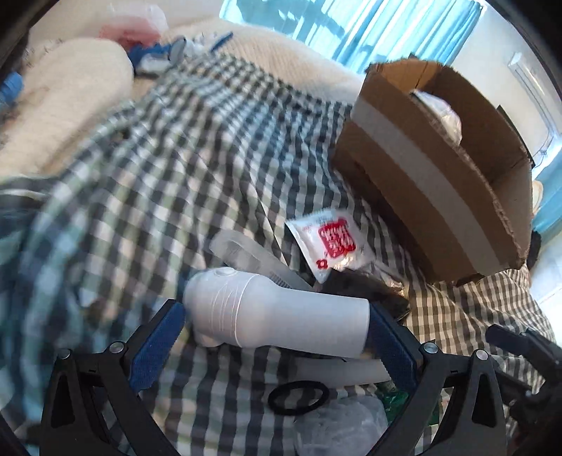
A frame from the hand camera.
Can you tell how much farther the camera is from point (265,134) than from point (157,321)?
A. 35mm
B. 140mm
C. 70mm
B

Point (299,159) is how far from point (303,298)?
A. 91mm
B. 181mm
B

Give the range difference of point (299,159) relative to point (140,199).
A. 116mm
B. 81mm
A

